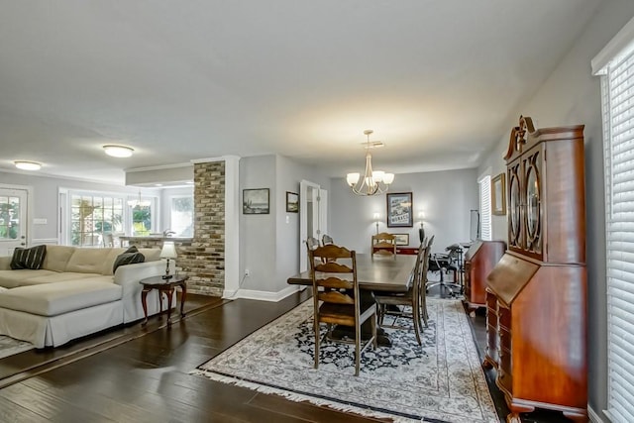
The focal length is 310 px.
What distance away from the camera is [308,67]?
2.24 metres

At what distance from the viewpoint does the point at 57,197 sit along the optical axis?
714 centimetres

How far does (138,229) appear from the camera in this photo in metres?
9.18

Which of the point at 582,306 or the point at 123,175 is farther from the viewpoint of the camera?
the point at 123,175

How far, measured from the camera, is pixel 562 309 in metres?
1.81

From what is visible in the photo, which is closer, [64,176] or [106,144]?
[106,144]

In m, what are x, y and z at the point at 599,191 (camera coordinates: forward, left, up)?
(1.76, -1.60, 0.11)

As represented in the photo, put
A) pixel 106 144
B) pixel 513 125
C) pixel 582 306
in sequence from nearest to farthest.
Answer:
pixel 582 306, pixel 513 125, pixel 106 144

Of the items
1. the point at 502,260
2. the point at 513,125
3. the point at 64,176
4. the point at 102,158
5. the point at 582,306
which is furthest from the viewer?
the point at 64,176

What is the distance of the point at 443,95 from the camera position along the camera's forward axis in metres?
2.76

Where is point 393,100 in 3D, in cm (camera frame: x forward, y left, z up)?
(287, -71, 103)

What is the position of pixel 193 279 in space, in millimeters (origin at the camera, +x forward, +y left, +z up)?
(5551, 2207, -1223)

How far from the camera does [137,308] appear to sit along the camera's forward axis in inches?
156

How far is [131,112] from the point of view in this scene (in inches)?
123

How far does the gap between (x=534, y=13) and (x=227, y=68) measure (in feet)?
6.26

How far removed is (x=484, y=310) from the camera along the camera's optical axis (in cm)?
422

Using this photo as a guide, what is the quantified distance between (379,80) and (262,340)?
2.75m

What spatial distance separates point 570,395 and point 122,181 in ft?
31.1

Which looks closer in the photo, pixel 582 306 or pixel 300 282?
pixel 582 306

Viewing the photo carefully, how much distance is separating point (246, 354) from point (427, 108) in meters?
2.95

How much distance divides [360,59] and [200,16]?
1.04 metres

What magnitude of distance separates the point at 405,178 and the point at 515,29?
5668 mm

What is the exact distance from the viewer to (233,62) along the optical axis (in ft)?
7.07
